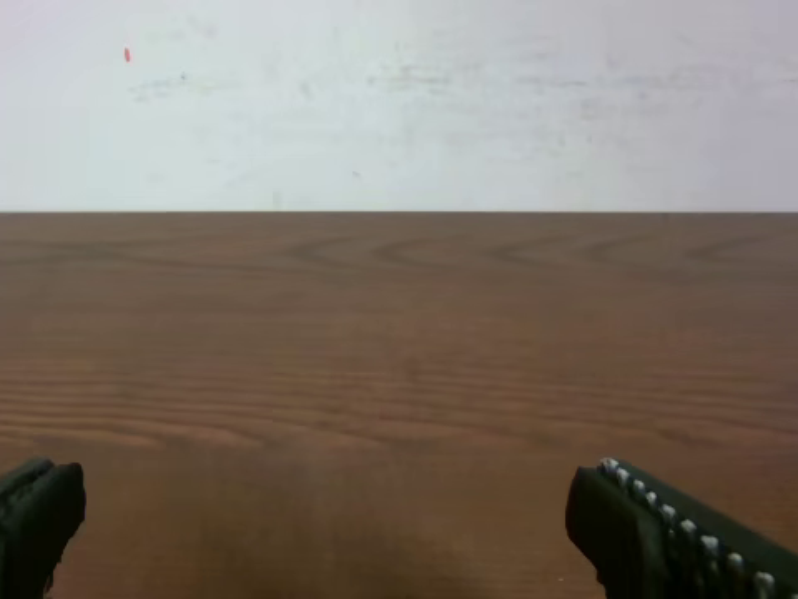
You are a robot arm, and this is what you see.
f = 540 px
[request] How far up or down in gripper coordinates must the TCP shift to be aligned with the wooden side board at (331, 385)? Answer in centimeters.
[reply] 14.1 cm down.
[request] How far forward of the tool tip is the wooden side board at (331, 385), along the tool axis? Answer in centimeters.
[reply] Approximately 23.3 cm.
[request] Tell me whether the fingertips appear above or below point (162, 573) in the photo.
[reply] Above.
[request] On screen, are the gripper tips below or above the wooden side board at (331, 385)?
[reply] Below.
